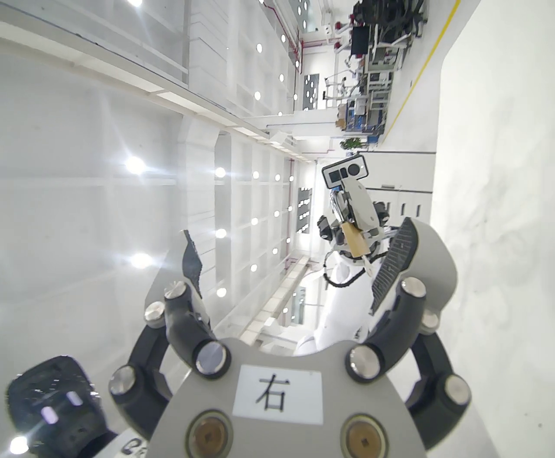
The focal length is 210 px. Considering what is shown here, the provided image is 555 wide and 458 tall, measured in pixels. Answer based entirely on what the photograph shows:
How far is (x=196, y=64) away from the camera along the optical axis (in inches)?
146.03

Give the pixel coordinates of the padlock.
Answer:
(357, 243)

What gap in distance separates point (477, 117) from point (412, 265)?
1.349ft

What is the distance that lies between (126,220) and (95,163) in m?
0.91

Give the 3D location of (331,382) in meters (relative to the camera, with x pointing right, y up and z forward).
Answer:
(0.015, -0.049, 0.060)

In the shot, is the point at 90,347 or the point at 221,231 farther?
the point at 221,231

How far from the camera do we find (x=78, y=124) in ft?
8.13

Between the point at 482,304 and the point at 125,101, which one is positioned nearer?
the point at 482,304

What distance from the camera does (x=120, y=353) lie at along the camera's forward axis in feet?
10.50

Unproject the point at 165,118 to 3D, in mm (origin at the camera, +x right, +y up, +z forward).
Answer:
(-2031, 1777, 3569)

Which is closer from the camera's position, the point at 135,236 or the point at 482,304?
the point at 482,304

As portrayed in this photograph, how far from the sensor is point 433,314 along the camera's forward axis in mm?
83

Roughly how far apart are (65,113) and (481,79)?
3.79m

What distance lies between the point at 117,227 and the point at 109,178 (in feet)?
2.39

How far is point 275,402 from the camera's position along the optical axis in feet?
0.18

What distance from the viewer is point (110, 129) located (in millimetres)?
2797

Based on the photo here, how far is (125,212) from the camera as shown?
121.58 inches

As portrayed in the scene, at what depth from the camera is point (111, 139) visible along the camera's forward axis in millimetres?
2813
